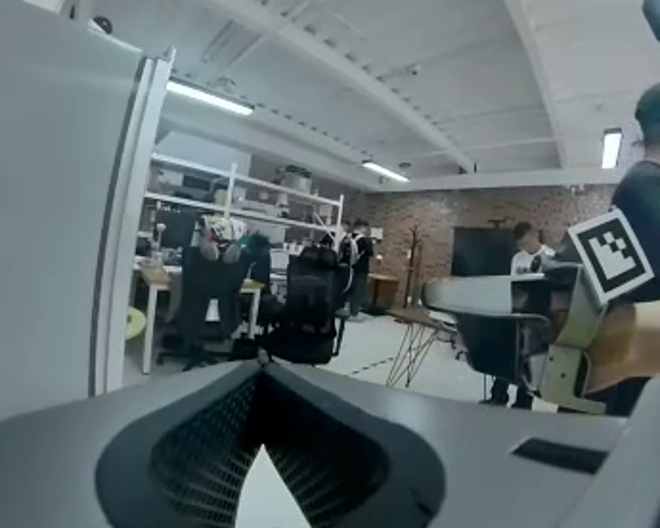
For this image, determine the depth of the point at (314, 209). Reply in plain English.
4.41 metres or so.
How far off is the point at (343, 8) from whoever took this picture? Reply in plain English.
Its depth is about 1.70 metres.
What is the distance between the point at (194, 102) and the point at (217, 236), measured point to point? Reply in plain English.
I get 2.62 metres.
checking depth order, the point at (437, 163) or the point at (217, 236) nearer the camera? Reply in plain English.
The point at (217, 236) is the nearer one.
